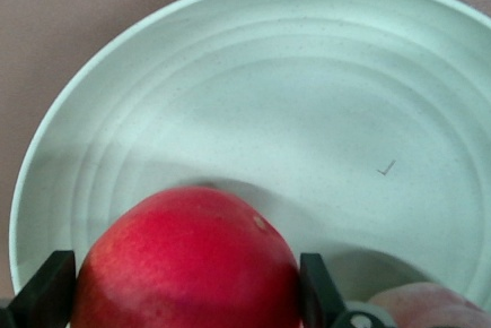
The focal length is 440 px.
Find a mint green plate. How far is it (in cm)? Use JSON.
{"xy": [364, 118], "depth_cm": 16.9}
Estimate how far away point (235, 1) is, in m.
0.147
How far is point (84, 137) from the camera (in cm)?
16.7
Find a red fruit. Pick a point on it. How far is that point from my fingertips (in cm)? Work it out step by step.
Where the fingertips would meet: pixel (190, 267), depth ~ 16.4 cm
Red fruit: pixel (190, 287), depth ~ 12.6 cm
Ahead = object depth - fingertip depth = 12.6 - 16.4 = -3.8 cm
Right of the fingertips ~ 0.2 cm
Down from the fingertips ~ -0.8 cm
Total distance = sqrt(ahead**2 + right**2 + down**2) = sqrt((-3.8)**2 + 0.2**2 + (-0.8)**2) = 3.9 cm
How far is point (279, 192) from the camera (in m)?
0.179
